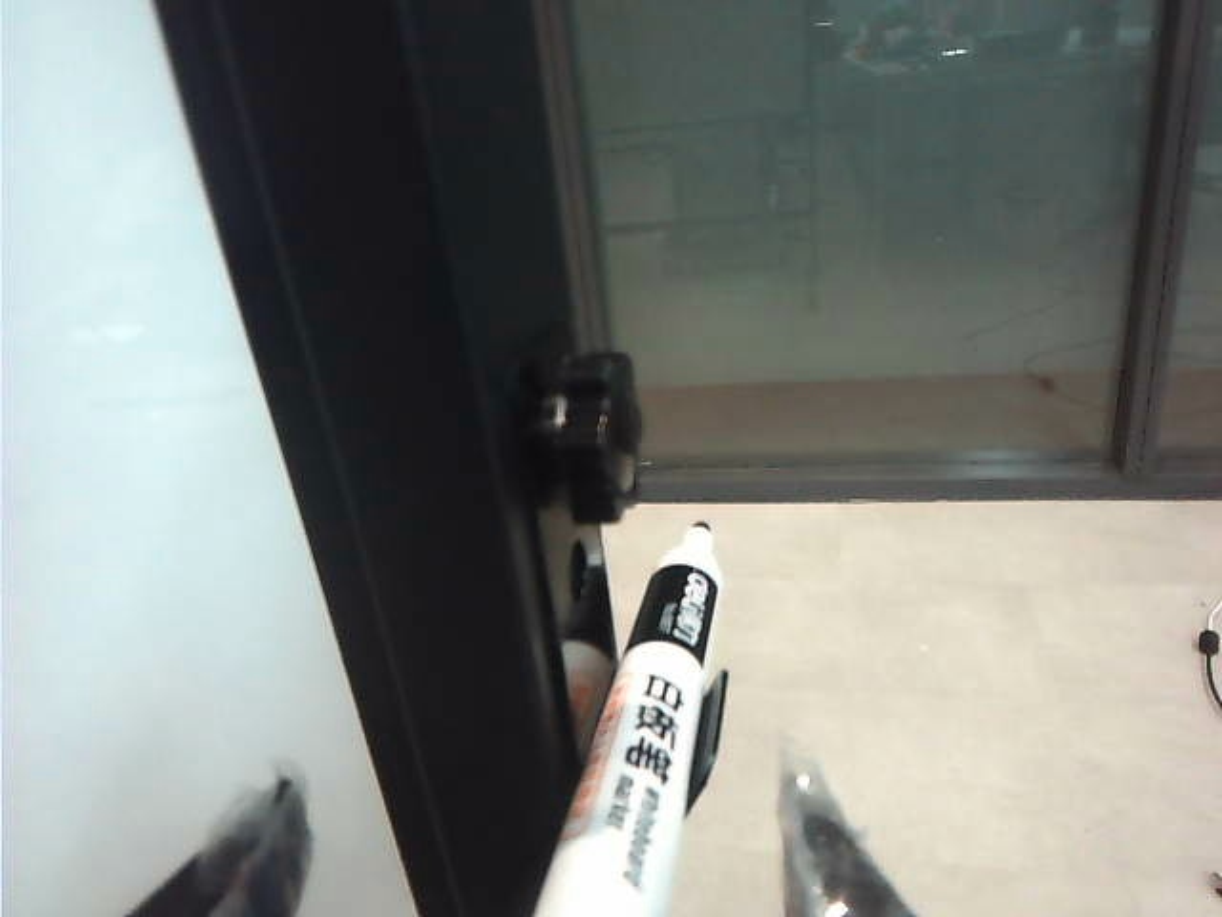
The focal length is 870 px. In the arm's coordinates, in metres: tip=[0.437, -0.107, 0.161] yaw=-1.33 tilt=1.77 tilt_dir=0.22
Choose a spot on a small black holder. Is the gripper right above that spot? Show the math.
Small black holder: pixel (705, 736)
Going straight down, the gripper lands at: (553, 885)
Gap right in the picture ≈ 0.020 m
Gap up in the picture ≈ 0.031 m
Picture right, in the arm's axes = (cos(yaw), sin(yaw)) = (cos(-1.33), sin(-1.33)) = (0.238, -0.971)
Picture up, in the arm's axes = (-sin(yaw), cos(yaw)) = (0.971, 0.238)
Move = gap right × picture right + gap up × picture up = 0.020 × (0.238, -0.971) + 0.031 × (0.971, 0.238) = (0.035, -0.012) m
Goal = tip + move = (0.437, -0.107) + (0.035, -0.012) = (0.472, -0.119) m
Length of the move = √(0.035² + (-0.012)²) = 0.037 m
Lined up (within 0.02 m)? 0.037 ≥ 0.02, so no
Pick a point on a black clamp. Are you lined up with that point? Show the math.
Black clamp: pixel (587, 430)
Going straight down, the gripper lands at: (553, 885)
Gap right in the picture ≈ 0.007 m
Gap up in the picture ≈ 0.023 m
Picture right, in the arm's axes = (cos(yaw), sin(yaw)) = (cos(-1.33), sin(-1.33)) = (0.238, -0.971)
Picture up, in the arm's axes = (-sin(yaw), cos(yaw)) = (0.971, 0.238)
Move = gap right × picture right + gap up × picture up = 0.007 × (0.238, -0.971) + 0.023 × (0.971, 0.238) = (0.024, -0.001) m
Goal = tip + move = (0.437, -0.107) + (0.024, -0.001) = (0.461, -0.108) m
Length of the move = √(0.024² + (-0.001)²) = 0.024 m
Lined up (within 0.02 m)? 0.024 ≥ 0.02, so no
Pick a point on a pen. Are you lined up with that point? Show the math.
Pen: pixel (642, 755)
Going straight down, the gripper lands at: (553, 885)
Gap right in the picture ≈ 0.010 m
Gap up in the picture ≈ 0.021 m
Picture right, in the arm's axes = (cos(yaw), sin(yaw)) = (cos(-1.33), sin(-1.33)) = (0.238, -0.971)
Picture up, in the arm's axes = (-sin(yaw), cos(yaw)) = (0.971, 0.238)
Move = gap right × picture right + gap up × picture up = 0.010 × (0.238, -0.971) + 0.021 × (0.971, 0.238) = (0.023, -0.005) m
Goal = tip + move = (0.437, -0.107) + (0.023, -0.005) = (0.460, -0.112) m
Length of the move = √(0.023² + (-0.005)²) = 0.024 m
Lined up (within 0.02 m)? 0.024 ≥ 0.02, so no
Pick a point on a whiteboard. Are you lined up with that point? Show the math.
Whiteboard: pixel (115, 478)
Going straight down, the gripper lands at: (553, 885)
Gap right in the picture ≈ -0.064 m
Gap up in the picture ≈ 0.041 m
Picture right, in the arm's axes = (cos(yaw), sin(yaw)) = (cos(-1.33), sin(-1.33)) = (0.238, -0.971)
Picture up, in the arm's axes = (-sin(yaw), cos(yaw)) = (0.971, 0.238)
Move = gap right × picture right + gap up × picture up = -0.064 × (0.238, -0.971) + 0.041 × (0.971, 0.238) = (0.025, 0.072) m
Goal = tip + move = (0.437, -0.107) + (0.025, 0.072) = (0.462, -0.035) m
Length of the move = √(0.025² + 0.072²) = 0.076 m
Lined up (within 0.02 m)? 0.076 ≥ 0.02, so no
